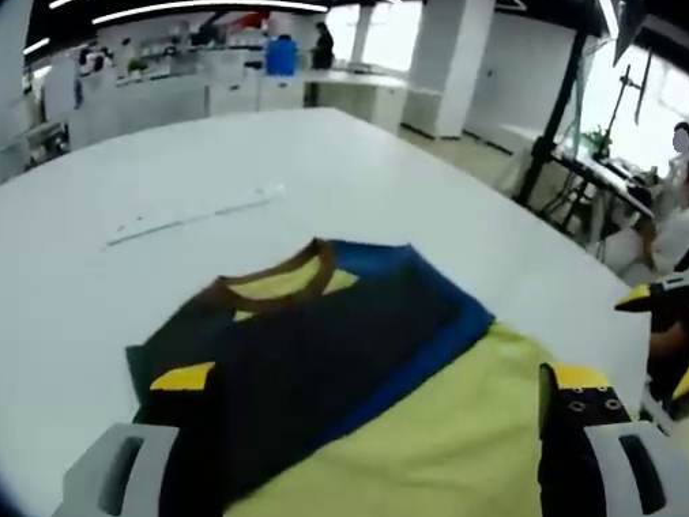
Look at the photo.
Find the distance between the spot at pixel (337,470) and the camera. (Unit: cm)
Estimated at 16.3 centimetres.
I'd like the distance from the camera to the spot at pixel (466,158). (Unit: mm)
It's about 3228 millimetres away.
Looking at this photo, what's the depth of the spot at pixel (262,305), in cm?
Depth: 26.7 centimetres.
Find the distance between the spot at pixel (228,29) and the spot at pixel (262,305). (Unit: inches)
roughly 252.6 inches
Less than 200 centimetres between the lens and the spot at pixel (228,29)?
no
